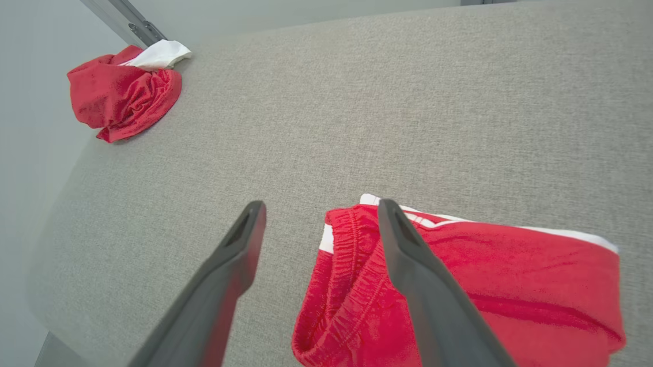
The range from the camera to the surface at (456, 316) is 6.5 cm.
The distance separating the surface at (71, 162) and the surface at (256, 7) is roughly 66.9 cm.
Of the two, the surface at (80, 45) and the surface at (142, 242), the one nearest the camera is the surface at (142, 242).
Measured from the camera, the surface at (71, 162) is 73.0 cm away.
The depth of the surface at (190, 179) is 33.0 cm.
